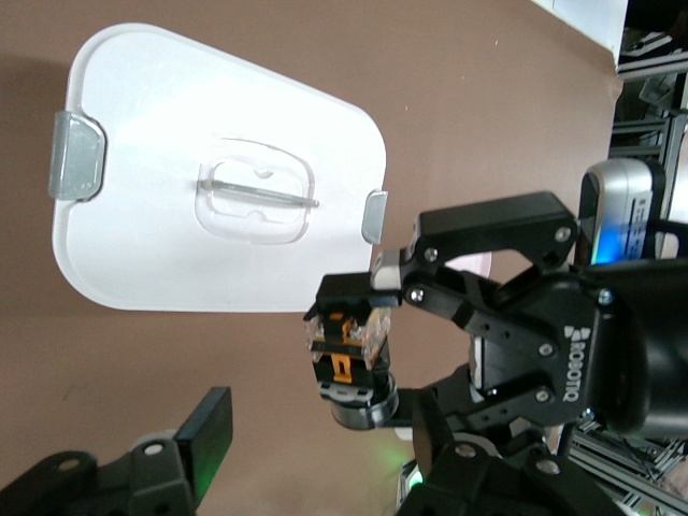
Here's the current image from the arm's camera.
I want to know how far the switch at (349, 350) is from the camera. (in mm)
203 millimeters

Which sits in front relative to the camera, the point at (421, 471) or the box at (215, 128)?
The point at (421, 471)

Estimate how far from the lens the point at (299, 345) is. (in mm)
655 millimeters

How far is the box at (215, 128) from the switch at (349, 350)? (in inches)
10.4 inches

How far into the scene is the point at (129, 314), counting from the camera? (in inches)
19.6 inches

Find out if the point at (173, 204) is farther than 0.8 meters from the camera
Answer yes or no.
No

